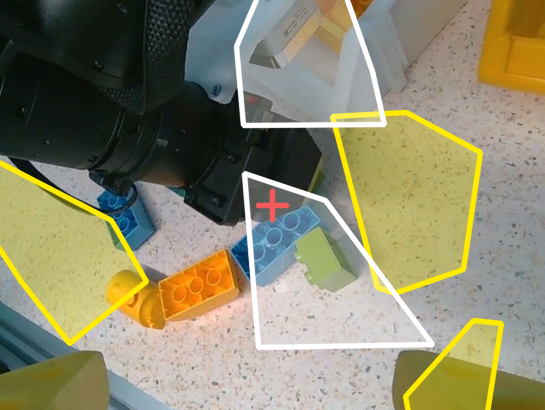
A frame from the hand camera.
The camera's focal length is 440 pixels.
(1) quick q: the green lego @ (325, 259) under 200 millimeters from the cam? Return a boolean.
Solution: False
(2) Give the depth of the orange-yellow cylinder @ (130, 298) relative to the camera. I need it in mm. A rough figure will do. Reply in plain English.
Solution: From where the picture was taken, the orange-yellow cylinder @ (130, 298) is about 329 millimeters away.
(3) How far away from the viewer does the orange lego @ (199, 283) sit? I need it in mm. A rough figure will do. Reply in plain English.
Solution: The distance between the lens and the orange lego @ (199, 283) is 325 millimeters.
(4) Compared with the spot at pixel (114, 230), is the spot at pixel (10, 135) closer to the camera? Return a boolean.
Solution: True
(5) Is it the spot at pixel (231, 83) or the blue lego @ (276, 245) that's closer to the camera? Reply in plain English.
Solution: In this photo, of the spot at pixel (231, 83) and the blue lego @ (276, 245), the one closer to the camera is the spot at pixel (231, 83).
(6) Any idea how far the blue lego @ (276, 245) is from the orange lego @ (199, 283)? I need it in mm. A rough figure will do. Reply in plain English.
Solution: The distance separating the blue lego @ (276, 245) and the orange lego @ (199, 283) is roughly 71 millimeters.
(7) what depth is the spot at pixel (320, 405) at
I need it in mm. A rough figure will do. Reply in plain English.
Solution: The picture puts the spot at pixel (320, 405) at a depth of 271 millimeters.
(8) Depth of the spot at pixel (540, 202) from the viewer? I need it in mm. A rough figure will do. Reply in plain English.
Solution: Measured from the camera, the spot at pixel (540, 202) is 255 millimeters away.
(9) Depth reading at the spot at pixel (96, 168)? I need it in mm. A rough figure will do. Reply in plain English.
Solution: The depth at the spot at pixel (96, 168) is 186 millimeters.
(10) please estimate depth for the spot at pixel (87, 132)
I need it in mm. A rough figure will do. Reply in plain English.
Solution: In this image, the depth of the spot at pixel (87, 132) is roughly 166 millimeters.
